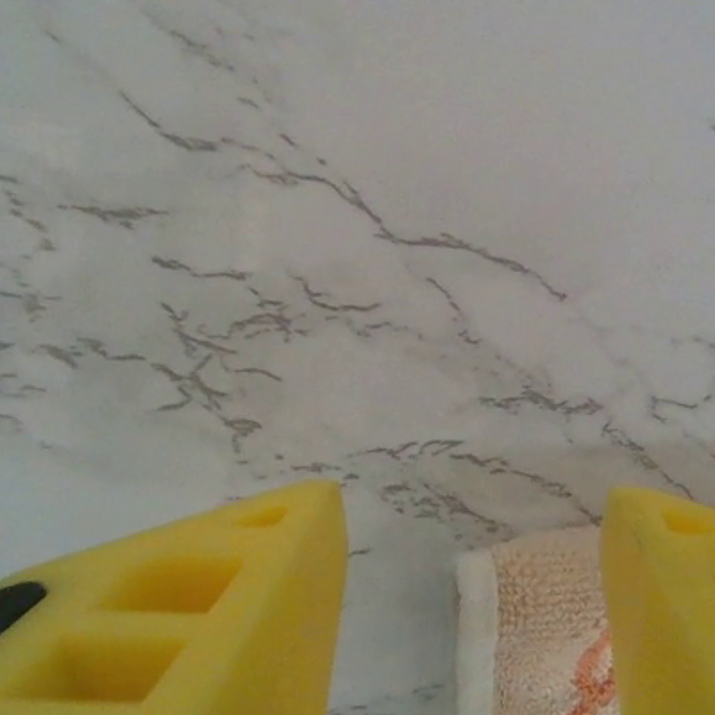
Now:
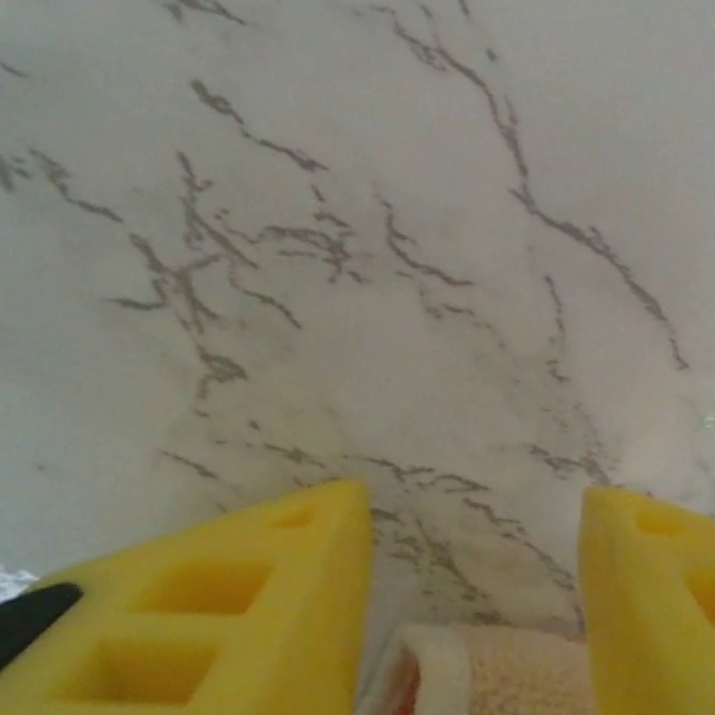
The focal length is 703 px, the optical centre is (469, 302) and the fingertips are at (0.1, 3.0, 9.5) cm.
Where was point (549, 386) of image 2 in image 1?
[469, 351]
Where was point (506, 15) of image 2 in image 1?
[319, 134]
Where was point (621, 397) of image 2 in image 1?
[526, 337]
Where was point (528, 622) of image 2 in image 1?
[548, 533]
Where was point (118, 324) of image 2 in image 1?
[167, 423]
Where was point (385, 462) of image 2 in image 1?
[379, 449]
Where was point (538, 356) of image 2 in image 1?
[450, 333]
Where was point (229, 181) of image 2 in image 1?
[197, 306]
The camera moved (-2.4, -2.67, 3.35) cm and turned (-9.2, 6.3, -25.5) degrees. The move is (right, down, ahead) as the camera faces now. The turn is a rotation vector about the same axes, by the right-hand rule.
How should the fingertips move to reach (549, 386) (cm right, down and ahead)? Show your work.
Match in image 1: (469, 351)
Lens distortion: small
With the camera's turn undone = (469, 351) rotated by (9.2, -6.3, 25.5) degrees = (397, 219)
Shift in y = 219 - 386 = -167 px
Pixels from centre = 219 - 302 = -83 px
Depth = (focal length × move down - pixels from centre × move ahead) / shift = (703 × (-2.67) - (-83) × 3.35) / (-167) = (-1877.01 - (-278.05)) / (-167) = -1598.96 / (-167) = 9.6 cm
Right of the camera = (x - centre x) × depth / focal length = (549 - 469) × 9.6 / 703 = 1.1 cm
Down from the camera = (y - centre y) × depth / focal length = (386 - 302) × 9.6 / 703 = 1.1 cm
Offset = (right, down, depth) - fingertips = (1.1, 1.1, 9.6) - (0.1, 3.0, 9.5) = (1.0, -1.9, 0.1) cm
Is that point where the fingertips would close? maybe
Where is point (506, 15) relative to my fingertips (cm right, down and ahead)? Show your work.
Match in image 1: (319, 134)
Lens distortion: small
With the camera's turn undone = (319, 134) rotated by (9.2, -6.3, 25.5) degrees = (348, -65)
Shift in x = 348 - 506 = -158 px
Pixels from centre = 348 - 469 = -121 px
Depth = (focal length × move right - pixels from centre × move ahead) / shift = (703 × (-2.4) - (-121) × 3.35) / (-158) = (-1687.2 - (-405.35)) / (-158) = -1281.85 / (-158) = 8.1 cm
Right of the camera = (x - centre x) × depth / focal length = (506 - 469) × 8.1 / 703 = 0.4 cm
Down from the camera = (y - centre y) × depth / focal length = (15 - 302) × 8.1 / 703 = -3.3 cm
Offset = (right, down, depth) - fingertips = (0.4, -3.3, 8.1) - (0.1, 3.0, 9.5) = (0.3, -6.3, -1.4) cm
Is that point where the fingertips would close? no
